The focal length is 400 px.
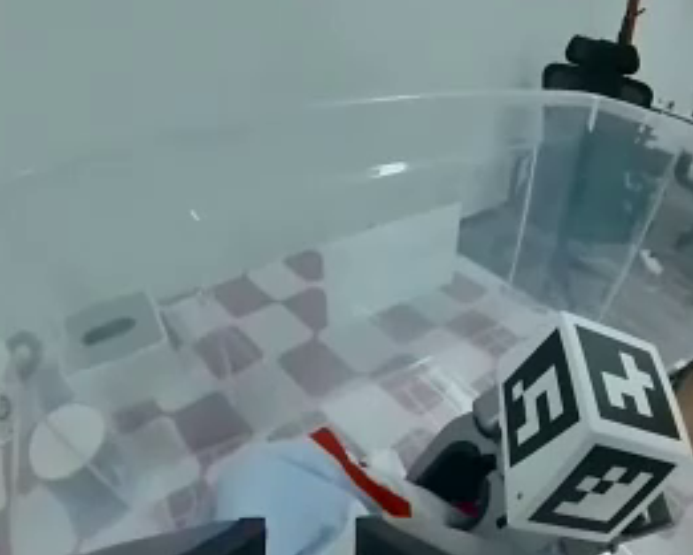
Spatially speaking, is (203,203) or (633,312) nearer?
(203,203)

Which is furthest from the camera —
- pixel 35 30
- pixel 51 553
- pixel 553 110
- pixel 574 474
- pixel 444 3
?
pixel 444 3

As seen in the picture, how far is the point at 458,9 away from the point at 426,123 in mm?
1716

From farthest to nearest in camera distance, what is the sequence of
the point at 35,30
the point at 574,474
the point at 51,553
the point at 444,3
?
the point at 444,3 → the point at 35,30 → the point at 51,553 → the point at 574,474

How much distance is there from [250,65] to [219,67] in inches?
4.29

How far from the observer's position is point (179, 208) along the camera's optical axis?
251 millimetres

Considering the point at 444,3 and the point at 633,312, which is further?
the point at 444,3

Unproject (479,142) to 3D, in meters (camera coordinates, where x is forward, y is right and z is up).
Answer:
(0.368, 0.125, 0.128)

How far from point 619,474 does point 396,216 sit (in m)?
0.266

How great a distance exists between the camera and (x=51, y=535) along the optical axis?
10.33 inches

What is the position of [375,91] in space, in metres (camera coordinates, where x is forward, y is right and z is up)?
(1.565, 0.123, 0.746)

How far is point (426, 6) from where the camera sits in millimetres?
1511

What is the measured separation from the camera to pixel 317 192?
304 millimetres

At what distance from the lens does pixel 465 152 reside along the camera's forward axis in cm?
36.6

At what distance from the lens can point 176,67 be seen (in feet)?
3.529

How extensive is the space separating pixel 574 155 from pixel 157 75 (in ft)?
3.629

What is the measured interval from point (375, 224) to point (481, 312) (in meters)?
0.223

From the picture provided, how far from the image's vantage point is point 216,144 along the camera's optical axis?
0.809ft

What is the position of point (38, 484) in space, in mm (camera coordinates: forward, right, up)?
(301, -306, -201)

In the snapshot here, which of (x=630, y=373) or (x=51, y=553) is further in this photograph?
(x=51, y=553)

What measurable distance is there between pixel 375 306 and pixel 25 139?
3.620 ft

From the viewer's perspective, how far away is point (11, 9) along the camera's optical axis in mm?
726

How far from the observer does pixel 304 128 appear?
274 mm
